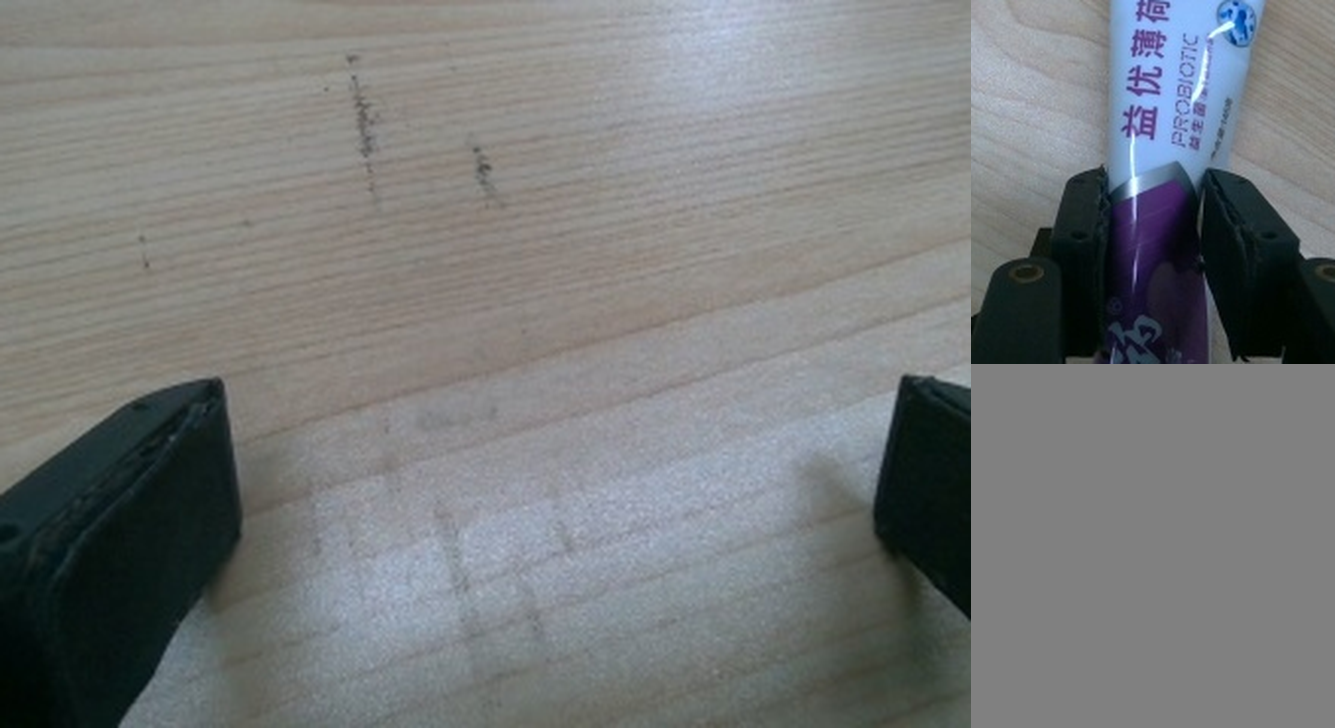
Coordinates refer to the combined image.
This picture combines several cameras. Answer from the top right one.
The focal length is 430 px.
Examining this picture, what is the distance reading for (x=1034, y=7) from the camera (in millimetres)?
124

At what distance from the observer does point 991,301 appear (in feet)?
0.198

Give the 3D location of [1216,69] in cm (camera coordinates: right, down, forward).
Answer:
(1.3, -2.4, 9.3)

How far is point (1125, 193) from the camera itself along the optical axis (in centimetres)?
9.0

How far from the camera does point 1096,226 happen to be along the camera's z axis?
0.251 ft

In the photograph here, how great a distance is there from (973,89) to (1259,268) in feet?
0.304

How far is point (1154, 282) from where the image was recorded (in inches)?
3.38

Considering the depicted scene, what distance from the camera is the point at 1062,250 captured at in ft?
0.232

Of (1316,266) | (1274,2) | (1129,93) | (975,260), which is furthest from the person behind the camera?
(1274,2)

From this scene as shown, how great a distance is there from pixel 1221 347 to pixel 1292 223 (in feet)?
0.131

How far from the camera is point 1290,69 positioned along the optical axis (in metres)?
0.131

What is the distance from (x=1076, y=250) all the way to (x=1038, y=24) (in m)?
0.081

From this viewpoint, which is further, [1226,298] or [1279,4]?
[1279,4]

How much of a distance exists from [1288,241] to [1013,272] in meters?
0.045

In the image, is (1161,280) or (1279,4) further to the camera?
(1279,4)

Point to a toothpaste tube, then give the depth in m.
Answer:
(1176,107), 0.091 m

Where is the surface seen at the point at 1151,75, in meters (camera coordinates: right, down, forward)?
(-0.001, -0.023, 0.091)

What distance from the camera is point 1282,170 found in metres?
0.127
